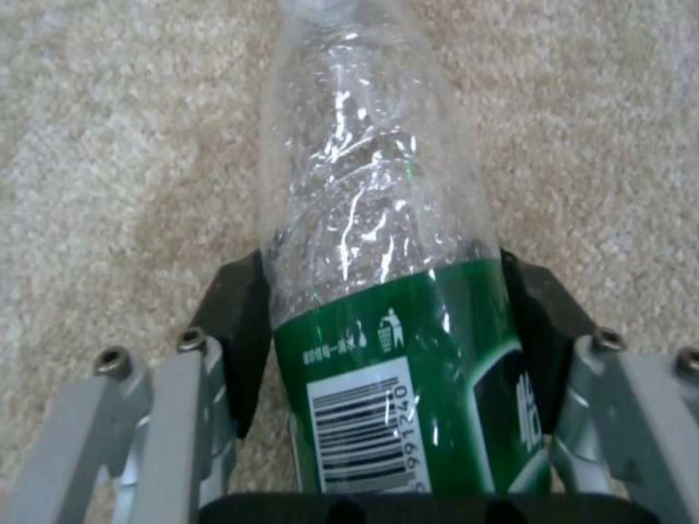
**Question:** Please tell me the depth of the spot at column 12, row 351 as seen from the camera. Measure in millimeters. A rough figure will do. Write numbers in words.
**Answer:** One hundred seven millimetres

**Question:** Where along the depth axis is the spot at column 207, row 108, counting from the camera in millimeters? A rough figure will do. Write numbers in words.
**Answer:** One hundred twenty millimetres

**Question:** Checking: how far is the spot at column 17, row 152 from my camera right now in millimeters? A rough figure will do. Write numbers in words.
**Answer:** One hundred fifteen millimetres

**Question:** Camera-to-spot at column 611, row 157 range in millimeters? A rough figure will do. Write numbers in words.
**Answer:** One hundred thirty-one millimetres

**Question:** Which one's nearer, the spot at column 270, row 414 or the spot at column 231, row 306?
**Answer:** The spot at column 231, row 306

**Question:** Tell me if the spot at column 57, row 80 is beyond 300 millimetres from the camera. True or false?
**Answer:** False

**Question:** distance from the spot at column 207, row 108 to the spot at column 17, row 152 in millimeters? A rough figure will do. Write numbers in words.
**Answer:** Sixty-two millimetres

